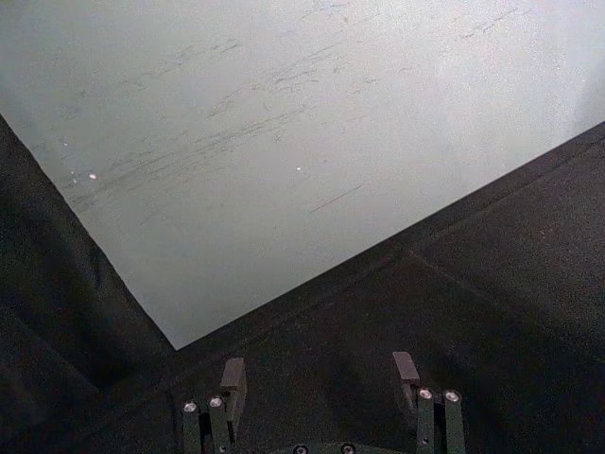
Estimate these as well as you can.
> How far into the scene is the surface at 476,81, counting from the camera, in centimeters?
About 78 centimetres.
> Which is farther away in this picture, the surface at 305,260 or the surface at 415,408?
The surface at 305,260.
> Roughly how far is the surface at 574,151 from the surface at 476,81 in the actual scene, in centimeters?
About 37 centimetres.
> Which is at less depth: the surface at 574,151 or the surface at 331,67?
The surface at 574,151.
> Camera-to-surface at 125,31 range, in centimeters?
About 56 centimetres.
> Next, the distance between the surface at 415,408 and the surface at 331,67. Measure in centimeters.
About 63 centimetres.
